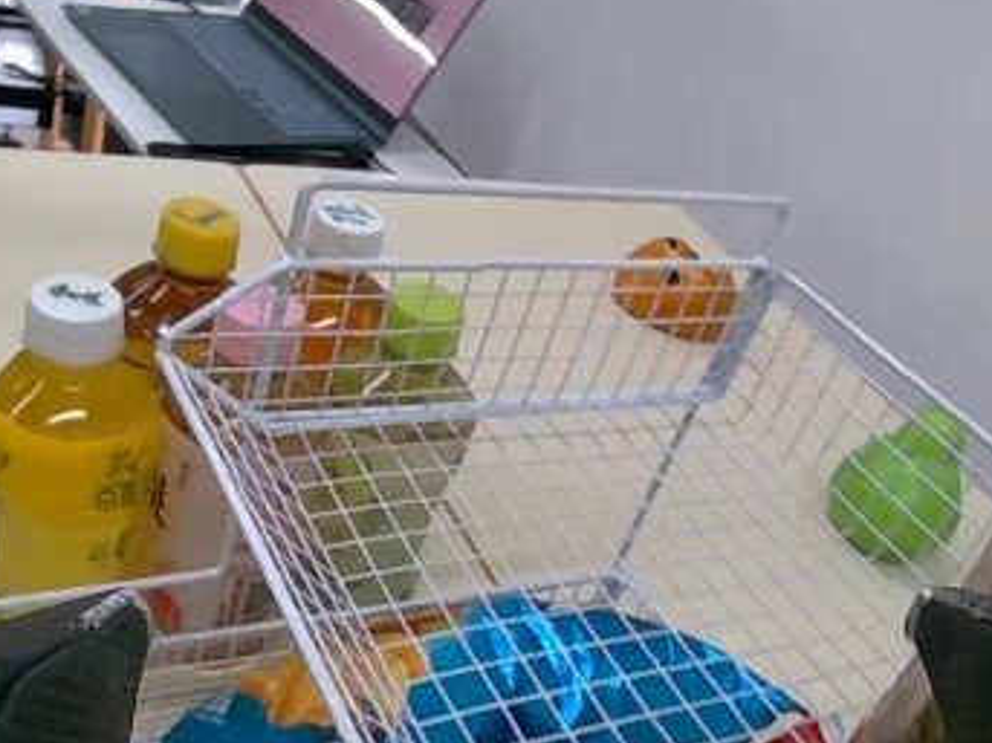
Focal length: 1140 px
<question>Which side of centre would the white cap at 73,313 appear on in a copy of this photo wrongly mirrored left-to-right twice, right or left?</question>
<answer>left</answer>
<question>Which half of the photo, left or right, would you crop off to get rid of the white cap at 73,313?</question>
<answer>left</answer>
